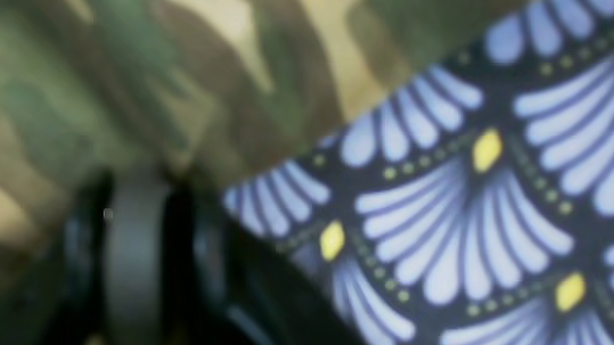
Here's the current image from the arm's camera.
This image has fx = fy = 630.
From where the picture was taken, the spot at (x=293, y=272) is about 89mm away.
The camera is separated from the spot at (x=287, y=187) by 113mm.
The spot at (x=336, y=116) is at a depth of 109mm.
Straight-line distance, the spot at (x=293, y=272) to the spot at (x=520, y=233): 42mm.
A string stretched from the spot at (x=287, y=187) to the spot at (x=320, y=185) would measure 6mm.
